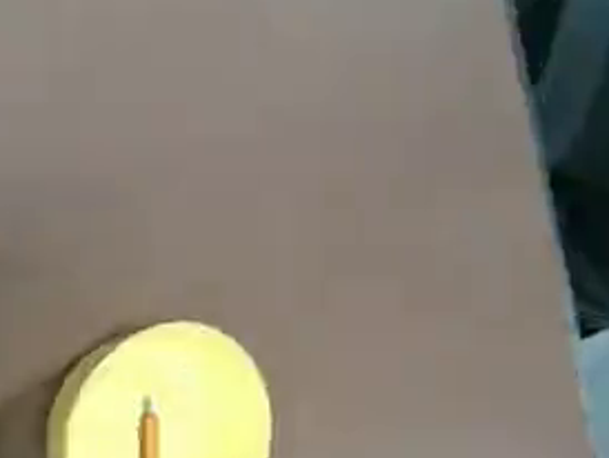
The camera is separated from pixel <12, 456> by 40 cm.
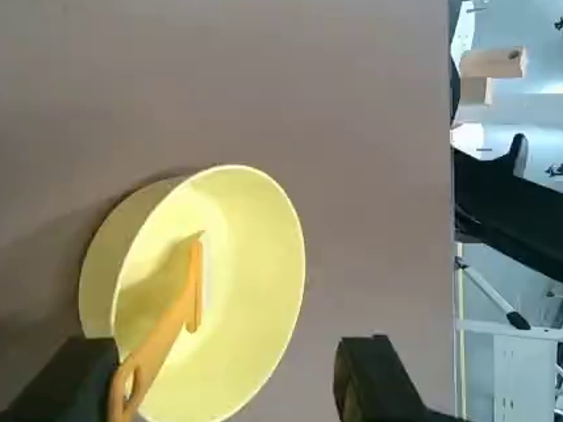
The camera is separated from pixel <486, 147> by 252 cm.
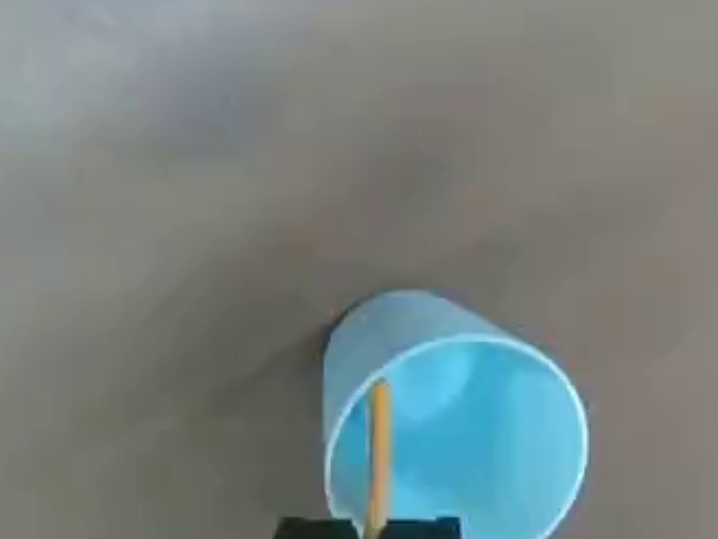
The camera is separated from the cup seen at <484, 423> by 29 cm.
